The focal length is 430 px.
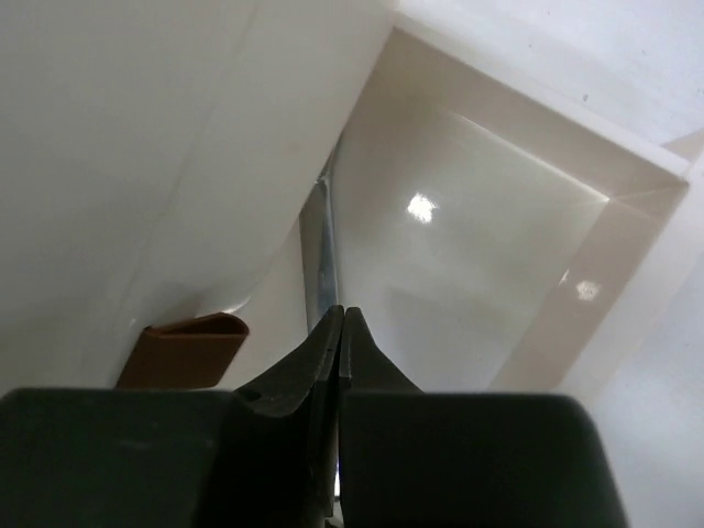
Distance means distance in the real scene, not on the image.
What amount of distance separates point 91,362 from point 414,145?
173mm

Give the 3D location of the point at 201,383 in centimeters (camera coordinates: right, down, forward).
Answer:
(-4.9, 3.7, 13.1)

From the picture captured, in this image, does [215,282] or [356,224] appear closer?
[215,282]

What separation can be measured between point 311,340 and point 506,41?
181 millimetres

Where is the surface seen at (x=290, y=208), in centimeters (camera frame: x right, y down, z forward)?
(-2.5, -1.8, 15.1)

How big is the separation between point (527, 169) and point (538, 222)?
0.026m

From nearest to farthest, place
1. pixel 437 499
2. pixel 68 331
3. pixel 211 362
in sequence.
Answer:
pixel 437 499 < pixel 68 331 < pixel 211 362

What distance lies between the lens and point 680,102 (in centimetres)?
19.4

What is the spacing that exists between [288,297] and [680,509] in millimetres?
223

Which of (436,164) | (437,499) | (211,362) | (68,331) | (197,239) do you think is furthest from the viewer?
(436,164)

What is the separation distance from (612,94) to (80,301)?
22.5 centimetres

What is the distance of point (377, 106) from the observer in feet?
0.726

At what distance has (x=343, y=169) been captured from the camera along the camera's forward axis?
22.9 centimetres

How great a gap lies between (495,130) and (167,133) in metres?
0.172

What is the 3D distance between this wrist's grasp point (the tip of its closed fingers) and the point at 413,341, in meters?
0.090

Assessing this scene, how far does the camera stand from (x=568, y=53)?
0.664ft

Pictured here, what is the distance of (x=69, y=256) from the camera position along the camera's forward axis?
0.071 m

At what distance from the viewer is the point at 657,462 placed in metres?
0.209

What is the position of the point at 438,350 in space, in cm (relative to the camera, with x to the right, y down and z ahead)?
(4.0, 4.7, 22.7)

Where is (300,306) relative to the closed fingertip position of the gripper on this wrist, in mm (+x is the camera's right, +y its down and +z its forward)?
(-28, 6, 91)

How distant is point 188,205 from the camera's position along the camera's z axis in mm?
95

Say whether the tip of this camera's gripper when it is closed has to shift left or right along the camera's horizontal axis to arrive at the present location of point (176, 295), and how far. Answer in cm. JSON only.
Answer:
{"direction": "left", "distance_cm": 4.2}

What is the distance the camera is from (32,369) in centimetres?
7.9

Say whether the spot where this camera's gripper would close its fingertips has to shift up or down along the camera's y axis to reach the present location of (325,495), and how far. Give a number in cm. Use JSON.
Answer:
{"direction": "down", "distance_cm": 2.0}

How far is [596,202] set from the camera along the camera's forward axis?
8.08 inches

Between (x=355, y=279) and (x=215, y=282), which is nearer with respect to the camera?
(x=215, y=282)

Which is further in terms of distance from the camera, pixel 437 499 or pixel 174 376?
pixel 174 376
